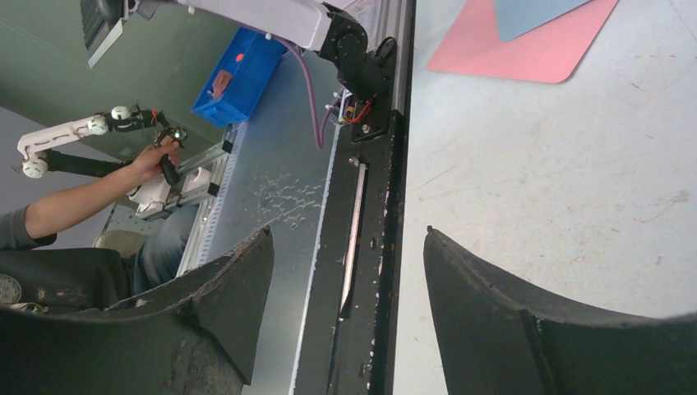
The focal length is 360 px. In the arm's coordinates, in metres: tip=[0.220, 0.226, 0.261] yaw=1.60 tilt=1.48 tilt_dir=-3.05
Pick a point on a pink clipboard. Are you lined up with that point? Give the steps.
Pink clipboard: at (538, 58)
Going straight down, the gripper lands at: (524, 334)
Error right in the picture ≈ 0.098 m
Error up in the picture ≈ 0.302 m
Picture right, in the arm's axes = (cos(yaw), sin(yaw)) = (cos(1.60), sin(1.60)) = (-0.029, 1.000)
Picture up, in the arm's axes = (-sin(yaw), cos(yaw)) = (-1.000, -0.029)
Move = error right · picture right + error up · picture up = 0.098 · (-0.029, 1.000) + 0.302 · (-1.000, -0.029) = (-0.305, 0.089) m
New position = tip + move = (0.220, 0.226) + (-0.305, 0.089) = (-0.085, 0.315) m
Distance to move = √((-0.305)² + 0.089²) = 0.318 m
Lined up (within 0.02 m)? 0.318 ≥ 0.02, so no
